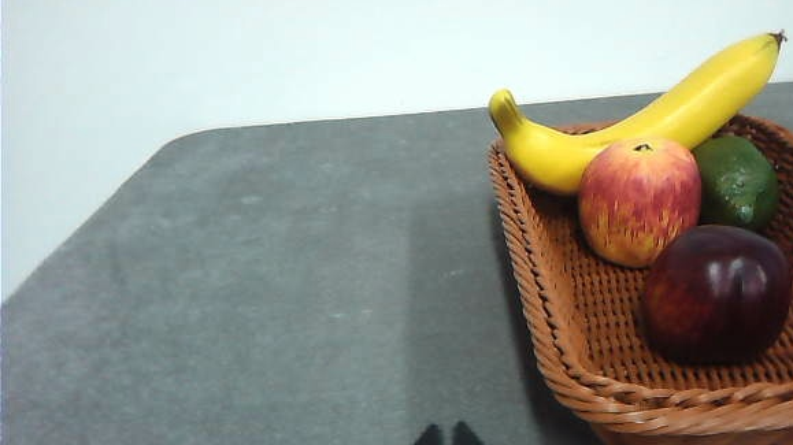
[request] Grasp planning: width of the red-and-yellow apple (cm)? Number only.
[reply] 6.7
[request] What's the depth to the red-and-yellow apple (cm)? Number only.
[reply] 33.9
[request] Hey, which is nearer the camera, the glossy dark maroon plum or the small green fruit?
[reply] glossy dark maroon plum
